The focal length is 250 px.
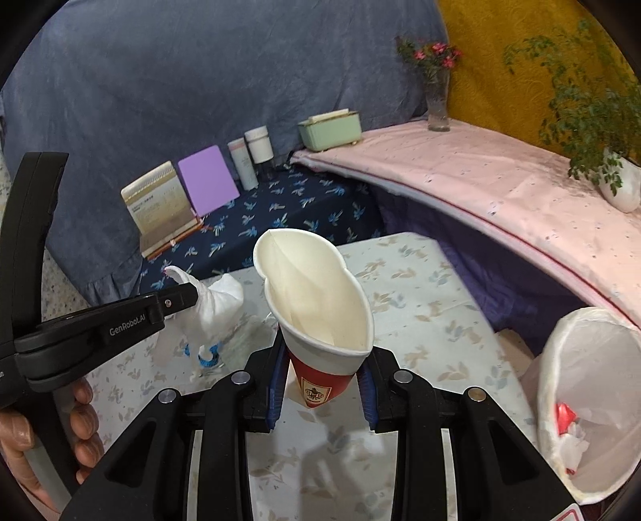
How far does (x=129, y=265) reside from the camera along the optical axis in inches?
27.34

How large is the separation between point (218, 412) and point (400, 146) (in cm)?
80.8

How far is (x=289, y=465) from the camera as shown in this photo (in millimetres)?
171

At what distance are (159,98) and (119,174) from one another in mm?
283

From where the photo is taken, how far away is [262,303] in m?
0.341

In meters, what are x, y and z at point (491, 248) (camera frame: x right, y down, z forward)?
(0.388, -0.049, 0.471)

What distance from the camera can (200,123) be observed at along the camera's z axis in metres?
0.670

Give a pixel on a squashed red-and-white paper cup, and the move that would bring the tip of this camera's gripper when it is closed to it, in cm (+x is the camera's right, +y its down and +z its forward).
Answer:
(317, 305), offset (-0.3, -2.1, -2.1)

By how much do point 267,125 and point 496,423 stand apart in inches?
37.62

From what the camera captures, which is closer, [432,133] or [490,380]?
[490,380]

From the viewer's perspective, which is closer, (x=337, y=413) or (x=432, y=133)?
(x=337, y=413)

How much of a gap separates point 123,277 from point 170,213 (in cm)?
29.7

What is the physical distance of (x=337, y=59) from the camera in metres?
0.688

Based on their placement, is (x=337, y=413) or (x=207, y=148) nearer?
(x=337, y=413)

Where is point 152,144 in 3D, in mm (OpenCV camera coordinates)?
(-567, -418, 608)

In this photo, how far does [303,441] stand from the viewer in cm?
18.9

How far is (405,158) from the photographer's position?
0.583 meters

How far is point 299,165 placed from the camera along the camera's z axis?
87.5cm
